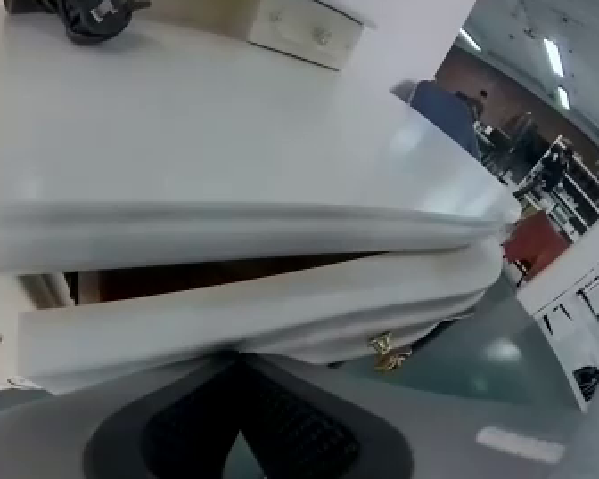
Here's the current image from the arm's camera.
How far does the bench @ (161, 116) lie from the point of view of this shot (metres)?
Roughly 0.10m.

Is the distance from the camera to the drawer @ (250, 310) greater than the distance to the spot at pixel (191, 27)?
No.

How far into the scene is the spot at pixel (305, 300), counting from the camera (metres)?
Roughly 0.11m.

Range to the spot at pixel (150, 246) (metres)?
Roughly 0.08m.

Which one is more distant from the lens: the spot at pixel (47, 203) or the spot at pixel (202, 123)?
The spot at pixel (202, 123).

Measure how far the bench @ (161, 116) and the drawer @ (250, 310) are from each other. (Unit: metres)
Roughly 0.09m.

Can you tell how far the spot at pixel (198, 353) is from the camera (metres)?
Roughly 0.09m.

